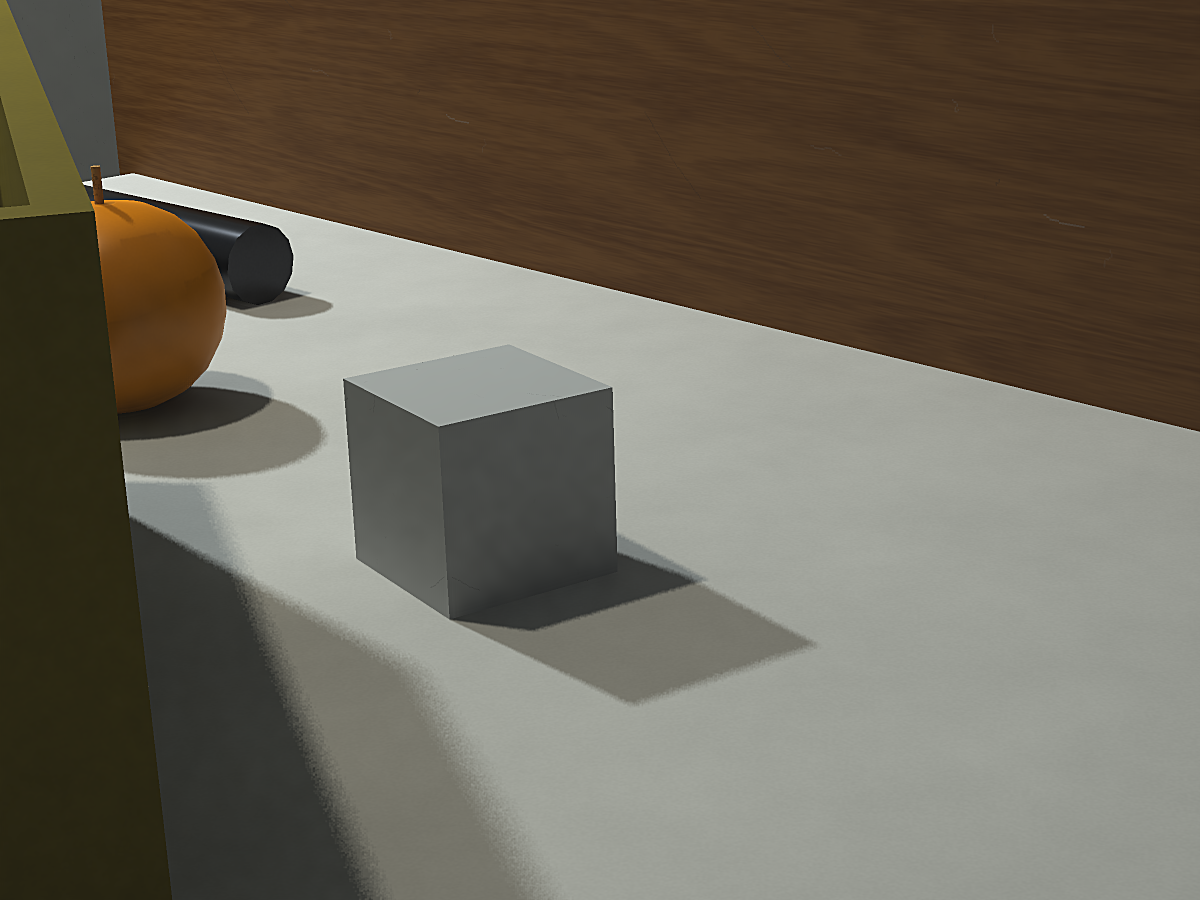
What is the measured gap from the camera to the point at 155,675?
0.392 m

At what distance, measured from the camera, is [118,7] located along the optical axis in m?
0.858

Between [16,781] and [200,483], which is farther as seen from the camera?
[200,483]

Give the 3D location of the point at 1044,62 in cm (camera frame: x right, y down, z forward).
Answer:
(11.5, -10.1, 52.0)

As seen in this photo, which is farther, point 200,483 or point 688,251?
point 688,251

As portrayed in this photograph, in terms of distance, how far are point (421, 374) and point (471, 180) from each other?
28.5cm

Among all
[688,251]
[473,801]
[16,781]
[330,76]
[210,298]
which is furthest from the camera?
[330,76]

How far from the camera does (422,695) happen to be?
38.0 centimetres

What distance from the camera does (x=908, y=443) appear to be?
51.0cm

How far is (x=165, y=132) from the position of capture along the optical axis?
0.855m

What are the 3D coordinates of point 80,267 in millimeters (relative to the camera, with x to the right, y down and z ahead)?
(-60, -21, 230)

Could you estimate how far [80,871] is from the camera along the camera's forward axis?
0.253m

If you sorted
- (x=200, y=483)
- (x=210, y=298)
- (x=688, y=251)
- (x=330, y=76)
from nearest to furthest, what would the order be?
(x=200, y=483) → (x=210, y=298) → (x=688, y=251) → (x=330, y=76)

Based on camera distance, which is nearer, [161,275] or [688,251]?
[161,275]

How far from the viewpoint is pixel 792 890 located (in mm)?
311

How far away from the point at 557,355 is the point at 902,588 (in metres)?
0.197

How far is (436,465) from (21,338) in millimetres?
178

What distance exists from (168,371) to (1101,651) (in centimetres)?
26.4

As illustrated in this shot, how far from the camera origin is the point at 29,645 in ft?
0.792

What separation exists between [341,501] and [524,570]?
0.254 feet

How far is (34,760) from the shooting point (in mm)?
246

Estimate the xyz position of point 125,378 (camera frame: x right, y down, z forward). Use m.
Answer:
(-0.125, -0.019, 0.529)

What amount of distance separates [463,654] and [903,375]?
212 mm
